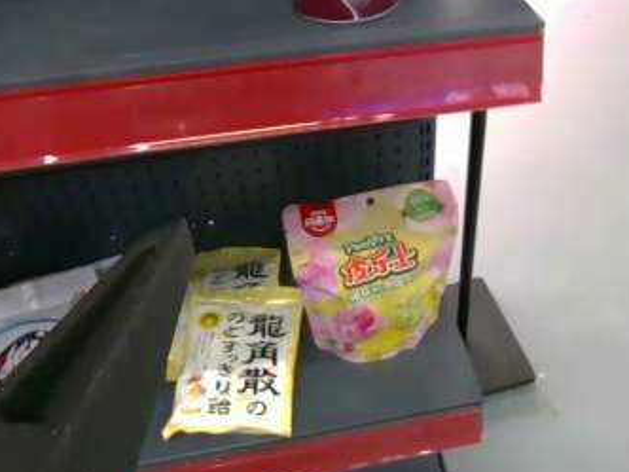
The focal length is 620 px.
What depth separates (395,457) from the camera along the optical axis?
65.8 centimetres

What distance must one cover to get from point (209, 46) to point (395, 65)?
0.343 ft

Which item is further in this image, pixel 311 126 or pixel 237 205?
pixel 237 205

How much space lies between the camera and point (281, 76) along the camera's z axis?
1.159ft

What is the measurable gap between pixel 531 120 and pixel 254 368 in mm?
1548

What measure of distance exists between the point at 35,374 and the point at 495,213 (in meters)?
1.650

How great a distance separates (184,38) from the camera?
377 millimetres

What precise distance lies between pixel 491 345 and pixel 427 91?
1.039 meters

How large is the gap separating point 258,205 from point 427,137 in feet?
0.764

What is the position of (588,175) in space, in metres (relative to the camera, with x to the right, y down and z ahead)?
(0.794, -0.175, 1.739)

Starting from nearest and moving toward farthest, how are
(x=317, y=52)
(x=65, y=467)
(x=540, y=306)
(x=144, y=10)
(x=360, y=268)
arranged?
(x=65, y=467) < (x=317, y=52) < (x=144, y=10) < (x=360, y=268) < (x=540, y=306)

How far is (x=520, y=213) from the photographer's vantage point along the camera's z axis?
5.395ft

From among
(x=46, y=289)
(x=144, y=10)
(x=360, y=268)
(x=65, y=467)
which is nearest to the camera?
(x=65, y=467)

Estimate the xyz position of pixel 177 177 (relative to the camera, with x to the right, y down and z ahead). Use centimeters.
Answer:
(-16.2, -7.0, 78.4)

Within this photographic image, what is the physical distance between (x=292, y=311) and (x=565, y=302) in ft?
2.969

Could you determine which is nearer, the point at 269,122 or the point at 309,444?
the point at 269,122

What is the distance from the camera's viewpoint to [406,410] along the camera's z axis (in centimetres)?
65.4

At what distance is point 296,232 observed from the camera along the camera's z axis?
0.609 m

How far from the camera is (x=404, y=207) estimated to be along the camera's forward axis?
609mm

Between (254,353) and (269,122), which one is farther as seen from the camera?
(254,353)

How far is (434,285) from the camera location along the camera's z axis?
2.213 ft

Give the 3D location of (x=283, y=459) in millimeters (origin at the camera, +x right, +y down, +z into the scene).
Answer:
(-30, 234, 650)

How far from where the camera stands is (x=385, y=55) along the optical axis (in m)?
0.355
